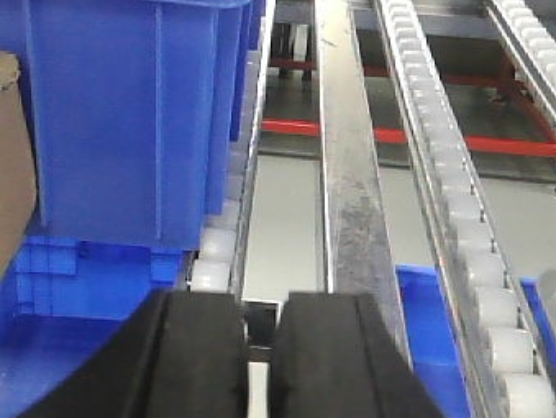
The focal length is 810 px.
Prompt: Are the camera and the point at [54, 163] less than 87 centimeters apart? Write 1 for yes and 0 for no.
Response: 1

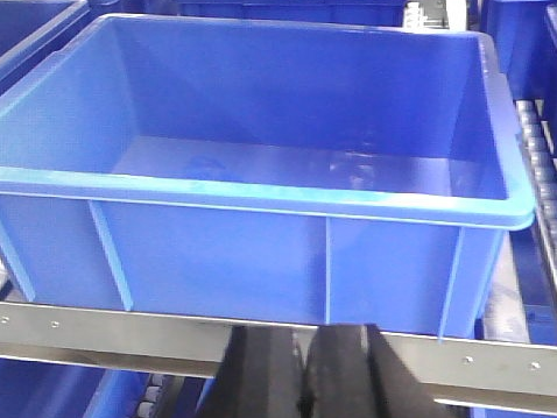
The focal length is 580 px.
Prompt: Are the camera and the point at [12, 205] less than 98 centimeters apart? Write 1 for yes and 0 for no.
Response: 1

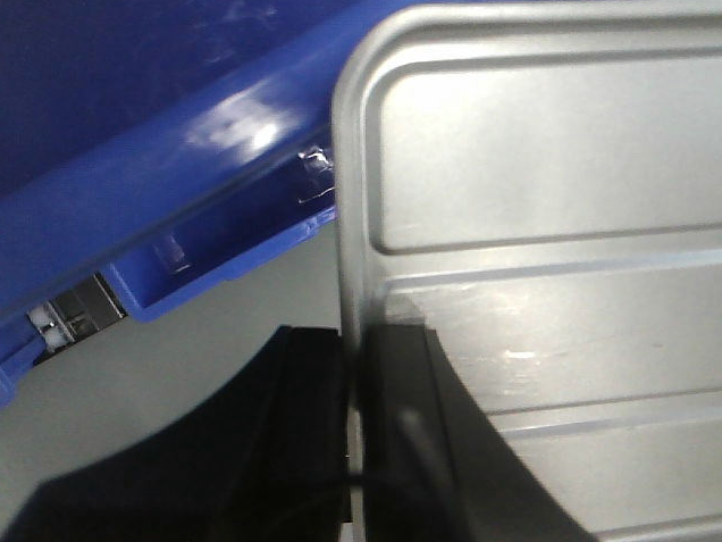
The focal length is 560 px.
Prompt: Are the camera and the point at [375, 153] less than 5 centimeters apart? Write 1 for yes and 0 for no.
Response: 0

